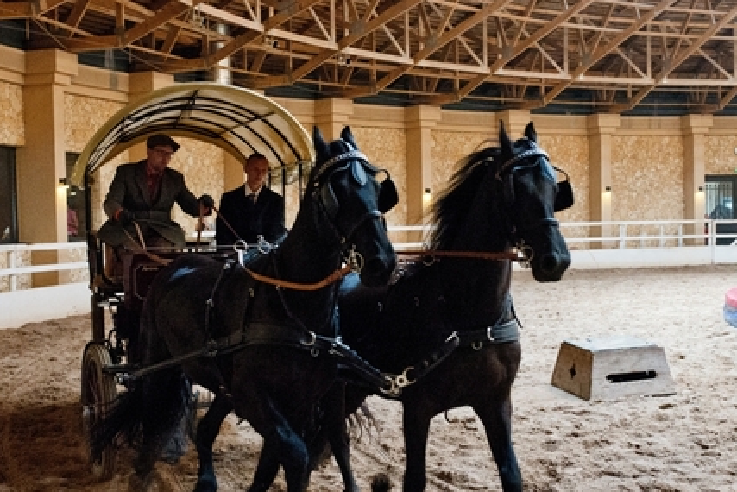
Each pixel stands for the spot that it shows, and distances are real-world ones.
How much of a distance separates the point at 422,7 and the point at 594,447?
1271 centimetres

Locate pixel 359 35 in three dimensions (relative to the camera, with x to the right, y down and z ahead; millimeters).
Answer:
(-154, -3638, 14493)

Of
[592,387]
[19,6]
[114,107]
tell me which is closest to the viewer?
[592,387]

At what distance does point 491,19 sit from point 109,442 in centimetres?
1618

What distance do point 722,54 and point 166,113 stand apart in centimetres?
2026

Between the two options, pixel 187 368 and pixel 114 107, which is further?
pixel 114 107

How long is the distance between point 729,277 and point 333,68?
9.40 m

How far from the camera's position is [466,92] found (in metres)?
19.3

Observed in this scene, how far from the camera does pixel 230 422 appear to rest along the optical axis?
5.97 m

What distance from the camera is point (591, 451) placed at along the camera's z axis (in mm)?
4915

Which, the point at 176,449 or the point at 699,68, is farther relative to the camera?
the point at 699,68

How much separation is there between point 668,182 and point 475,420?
1919 centimetres

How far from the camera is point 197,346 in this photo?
379 cm

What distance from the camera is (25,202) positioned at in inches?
523

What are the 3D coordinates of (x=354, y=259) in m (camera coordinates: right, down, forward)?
(-0.05, 0.05, 3.05)

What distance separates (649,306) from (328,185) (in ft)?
32.1

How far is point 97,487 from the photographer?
4394 mm

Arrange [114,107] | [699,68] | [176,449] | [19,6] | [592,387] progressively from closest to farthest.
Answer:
[176,449]
[592,387]
[19,6]
[114,107]
[699,68]

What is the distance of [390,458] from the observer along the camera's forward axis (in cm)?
495

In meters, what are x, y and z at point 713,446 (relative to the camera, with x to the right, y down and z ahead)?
(2.05, 1.19, 4.96)

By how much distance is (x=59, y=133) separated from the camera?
13217 mm

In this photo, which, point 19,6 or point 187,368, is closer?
point 187,368

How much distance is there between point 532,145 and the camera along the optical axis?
135 inches
